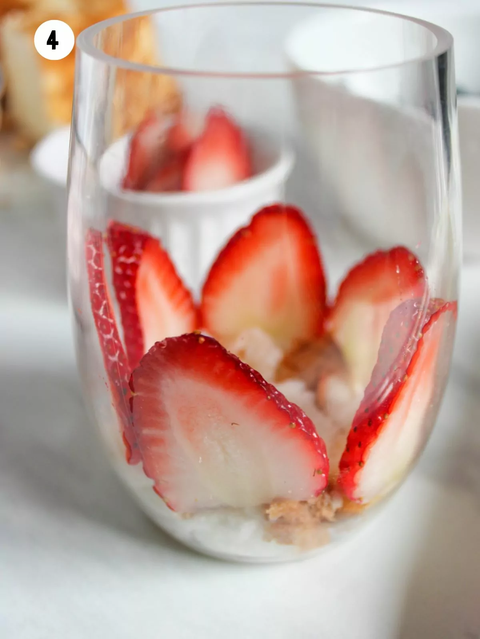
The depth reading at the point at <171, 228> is 29 cm.
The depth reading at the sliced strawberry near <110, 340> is 22 cm.
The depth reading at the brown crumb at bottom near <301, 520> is 22 cm.
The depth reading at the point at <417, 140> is 21 cm.
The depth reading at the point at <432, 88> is 20 cm.
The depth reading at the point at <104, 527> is 24 cm.
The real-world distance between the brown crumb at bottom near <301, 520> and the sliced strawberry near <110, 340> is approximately 5 cm.
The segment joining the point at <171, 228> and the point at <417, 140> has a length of 10 cm.
